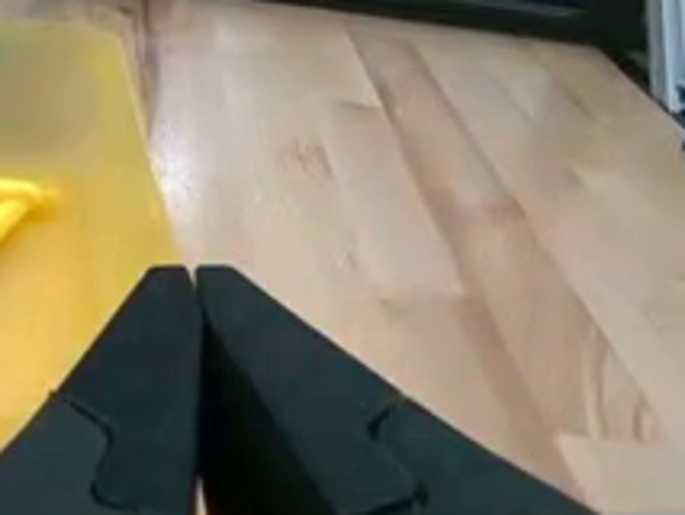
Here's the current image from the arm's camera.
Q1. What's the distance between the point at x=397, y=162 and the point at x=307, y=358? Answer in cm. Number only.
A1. 47.7

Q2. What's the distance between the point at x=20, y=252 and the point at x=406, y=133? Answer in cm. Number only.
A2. 26.1

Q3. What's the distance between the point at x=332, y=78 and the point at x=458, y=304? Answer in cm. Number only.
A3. 22.9

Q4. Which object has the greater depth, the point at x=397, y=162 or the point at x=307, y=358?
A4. point at x=397, y=162

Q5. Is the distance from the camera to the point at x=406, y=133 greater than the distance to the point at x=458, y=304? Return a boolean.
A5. True

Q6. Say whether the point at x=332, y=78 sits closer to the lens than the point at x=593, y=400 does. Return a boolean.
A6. False

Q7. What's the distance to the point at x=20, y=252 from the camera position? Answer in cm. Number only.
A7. 39.8

